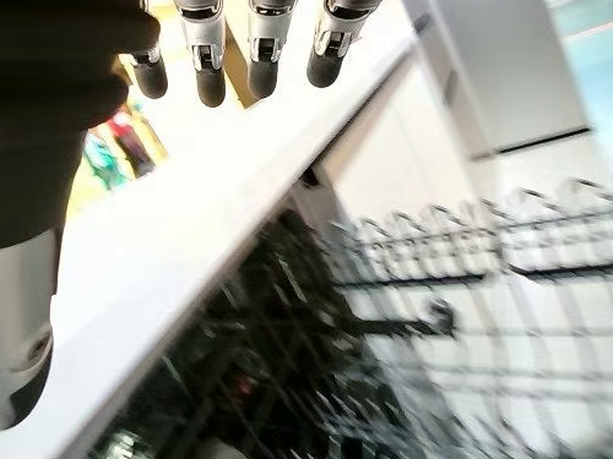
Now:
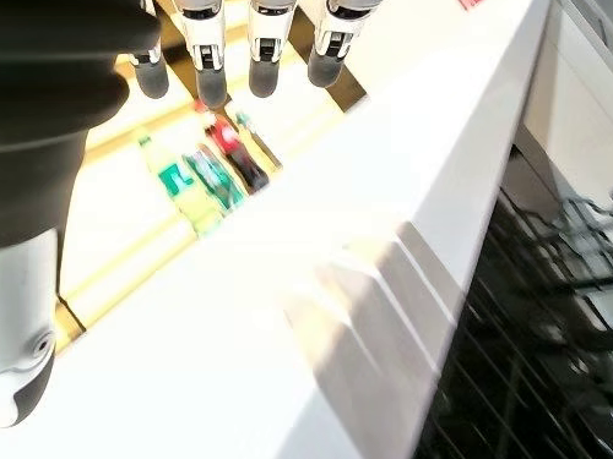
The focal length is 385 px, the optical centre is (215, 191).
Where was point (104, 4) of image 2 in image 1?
on the gripper
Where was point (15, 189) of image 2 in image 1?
on the gripper
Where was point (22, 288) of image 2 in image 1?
on the gripper
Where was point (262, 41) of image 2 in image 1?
on the gripper
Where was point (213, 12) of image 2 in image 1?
on the gripper
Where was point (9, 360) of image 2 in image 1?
on the gripper
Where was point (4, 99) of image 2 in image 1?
on the gripper
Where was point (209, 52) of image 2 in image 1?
on the gripper
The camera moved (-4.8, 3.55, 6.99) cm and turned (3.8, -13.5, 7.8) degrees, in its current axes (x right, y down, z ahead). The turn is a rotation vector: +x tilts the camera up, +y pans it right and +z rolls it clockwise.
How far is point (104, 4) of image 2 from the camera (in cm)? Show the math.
Match in image 1: it moves with the camera, so can't triangulate
Depth by eye: about 5.3 cm
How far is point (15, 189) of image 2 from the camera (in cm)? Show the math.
Match in image 1: it moves with the camera, so can't triangulate
Depth by eye: about 5.6 cm
